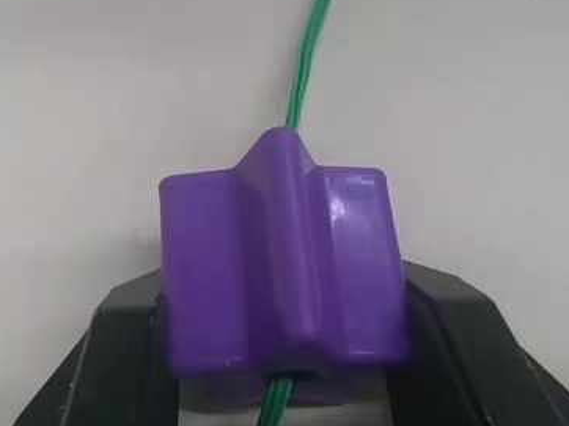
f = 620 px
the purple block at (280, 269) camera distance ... 7.4 centimetres.
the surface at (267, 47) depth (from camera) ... 12.5 centimetres.
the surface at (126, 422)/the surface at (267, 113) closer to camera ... The surface at (126, 422).
